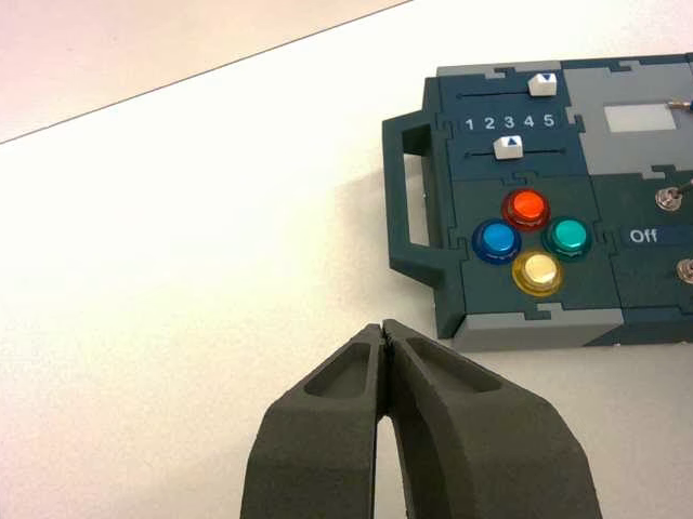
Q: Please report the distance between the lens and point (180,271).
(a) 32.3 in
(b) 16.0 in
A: b
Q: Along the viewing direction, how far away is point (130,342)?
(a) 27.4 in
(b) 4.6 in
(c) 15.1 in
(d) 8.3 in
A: c
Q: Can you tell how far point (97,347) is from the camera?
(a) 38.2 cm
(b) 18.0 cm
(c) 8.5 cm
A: a
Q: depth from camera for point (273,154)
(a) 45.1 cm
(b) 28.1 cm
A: a
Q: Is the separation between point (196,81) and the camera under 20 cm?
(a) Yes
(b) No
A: b
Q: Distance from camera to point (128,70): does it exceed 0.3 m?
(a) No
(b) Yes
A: b
